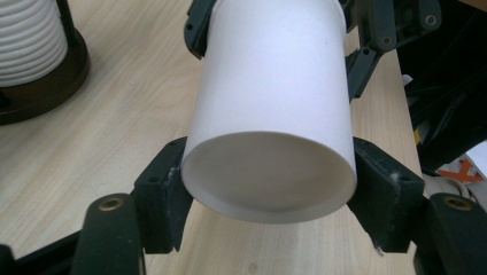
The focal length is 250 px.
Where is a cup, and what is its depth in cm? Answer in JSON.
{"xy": [270, 103], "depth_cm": 6.4}
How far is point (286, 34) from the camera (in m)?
0.075
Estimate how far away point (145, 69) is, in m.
0.208
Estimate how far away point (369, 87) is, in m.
0.300
